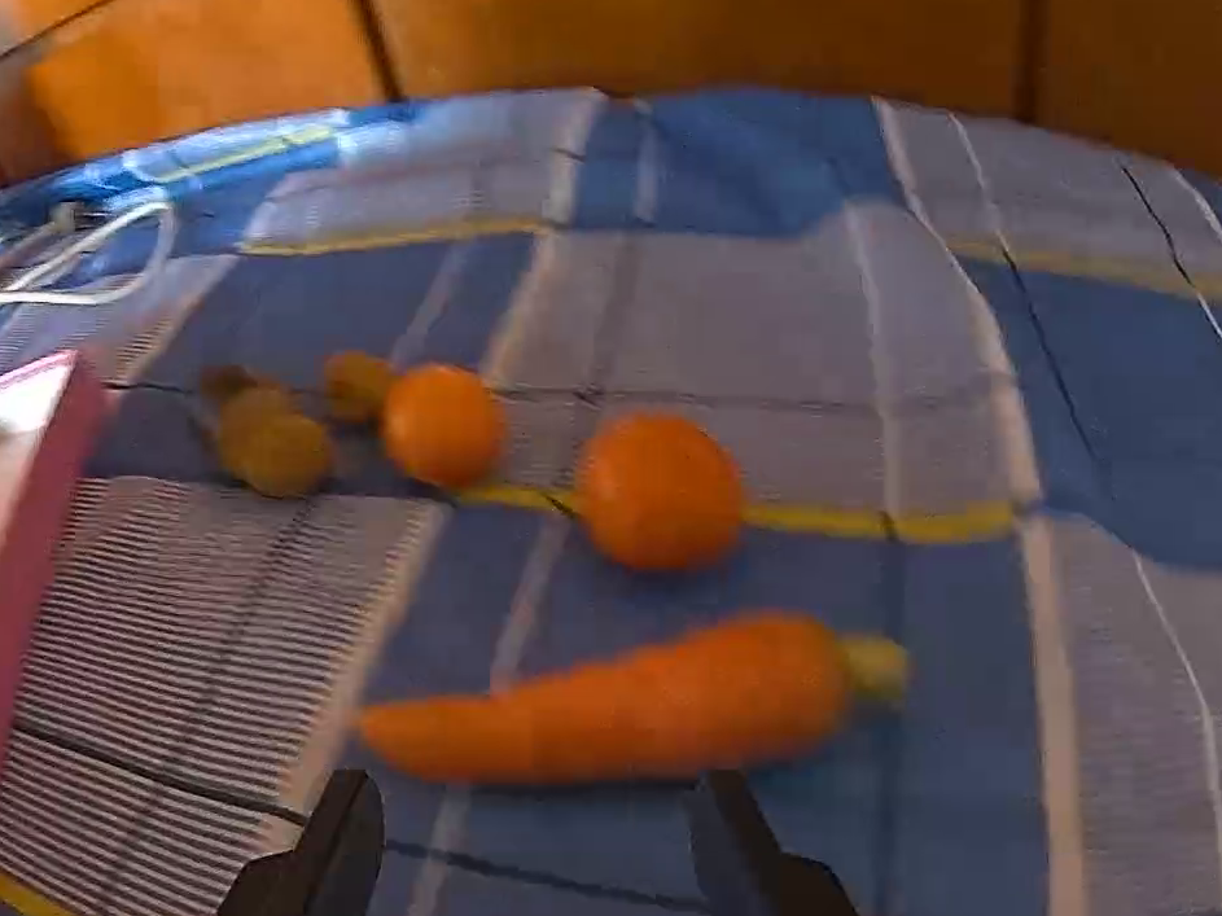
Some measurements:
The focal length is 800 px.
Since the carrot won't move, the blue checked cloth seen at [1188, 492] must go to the left in the image to meet it.
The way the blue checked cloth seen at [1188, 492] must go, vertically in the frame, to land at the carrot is down.
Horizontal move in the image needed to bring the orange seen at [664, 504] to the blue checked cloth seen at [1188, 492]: right.
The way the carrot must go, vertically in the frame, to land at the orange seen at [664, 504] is up.
